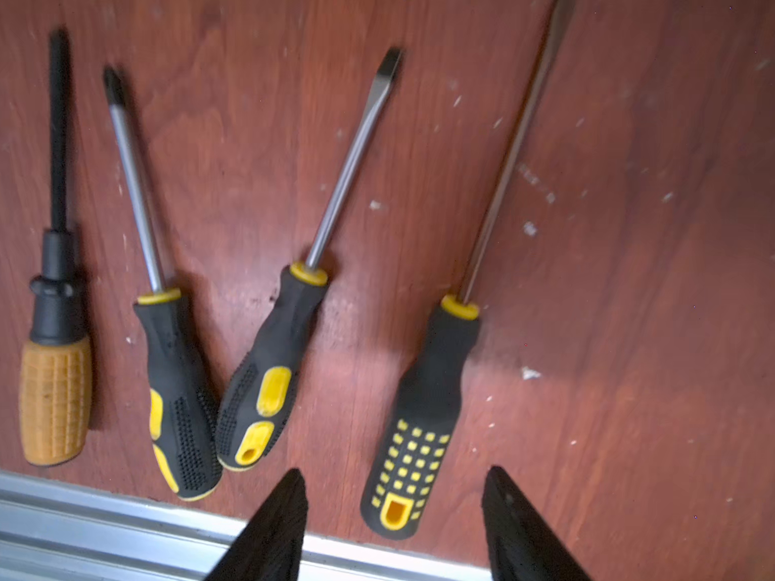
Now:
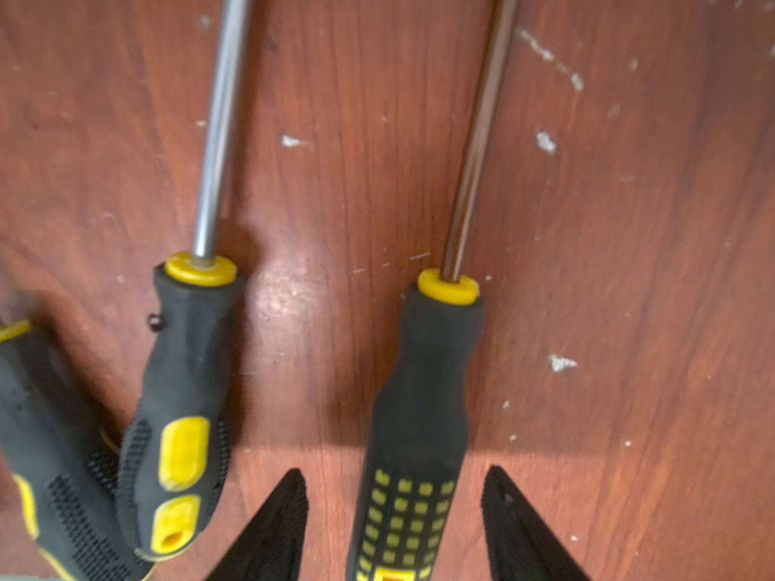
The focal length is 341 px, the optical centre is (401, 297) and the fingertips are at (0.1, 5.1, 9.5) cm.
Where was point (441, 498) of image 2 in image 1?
[439, 446]
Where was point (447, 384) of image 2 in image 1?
[452, 370]
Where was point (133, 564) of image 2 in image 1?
[209, 474]
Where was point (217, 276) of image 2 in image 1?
[317, 279]
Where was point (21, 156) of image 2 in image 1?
[208, 189]
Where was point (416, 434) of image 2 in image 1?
[430, 397]
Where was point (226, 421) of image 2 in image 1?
[296, 379]
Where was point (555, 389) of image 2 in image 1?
[524, 392]
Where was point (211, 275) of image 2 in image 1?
[314, 277]
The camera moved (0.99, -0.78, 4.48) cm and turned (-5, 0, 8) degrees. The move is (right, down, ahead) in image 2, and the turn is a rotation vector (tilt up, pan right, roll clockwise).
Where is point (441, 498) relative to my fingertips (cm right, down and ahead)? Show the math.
In image 1: (439, 446)
Lens distortion: small
Without the rotation = (439, 446) rotated by (5, 0, -8) degrees = (455, 405)
Shift in y = 405 − 498 = -93 px
Pixels from centre = 405 − 297 = 108 px
Depth = (focal length × move down − pixels from centre × move ahead) ÷ shift = (341 × (-0.78) − 108 × 4.48) ÷ (-93) = (-265.98 − 483.84) ÷ (-93) = -749.82 ÷ (-93) = 8.1 cm
Right of the camera ≈ 0.9 cm
Down from the camera ≈ 4.5 cm
Offset = (right, down, depth) − fingertips = (0.9, 4.5, 8.1) − (0.1, 5.1, 9.5) = (0.8, -0.6, -1.4) cm
Between the fingers? maybe
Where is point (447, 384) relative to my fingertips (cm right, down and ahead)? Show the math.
In image 1: (452, 370)
Lens distortion: small
Without the rotation = (452, 370) rotated by (5, 0, -8) degrees = (459, 332)
Shift in y = 332 − 384 = -52 px
Pixels from centre = 332 − 297 = 35 px
Depth = (focal length × move down − pixels from centre × move ahead) ÷ shift = (341 × (-0.78) − 35 × 4.48) ÷ (-52) = (-265.98 − 156.8) ÷ (-52) = -422.78 ÷ (-52) = 8.1 cm
Right of the camera ≈ 1.1 cm
Down from the camera ≈ 1.9 cm
Offset = (right, down, depth) − fingertips = (1.1, 1.9, 8.1) − (0.1, 5.1, 9.5) = (1.0, -3.2, -1.4) cm
Between the fingers? no
